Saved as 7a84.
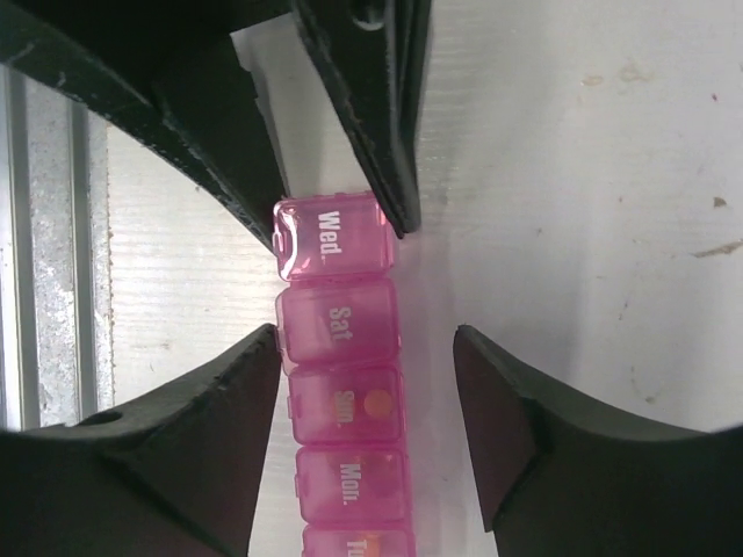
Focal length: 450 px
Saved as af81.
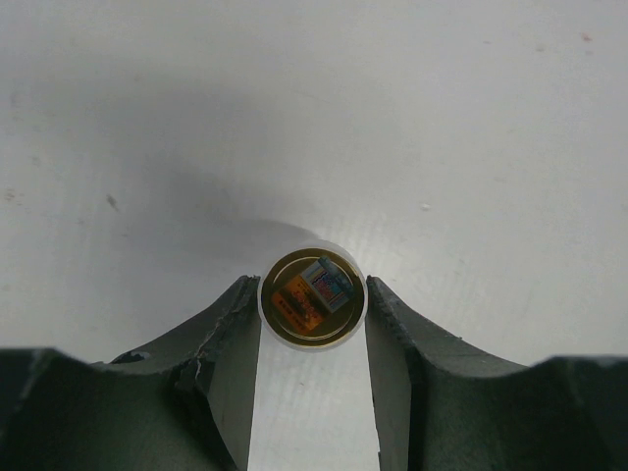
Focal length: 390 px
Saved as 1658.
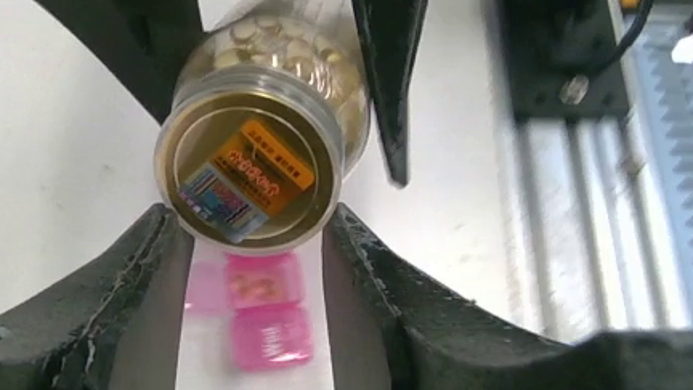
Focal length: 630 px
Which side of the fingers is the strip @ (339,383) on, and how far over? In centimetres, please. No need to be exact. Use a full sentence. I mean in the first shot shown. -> The left-right offset of the strip @ (339,383) with respect to the end effector is 1 cm to the left.
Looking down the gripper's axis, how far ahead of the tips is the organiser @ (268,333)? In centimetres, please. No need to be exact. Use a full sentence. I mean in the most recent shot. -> For the fingertips to be even with the organiser @ (268,333), the arm must advance 5 cm.
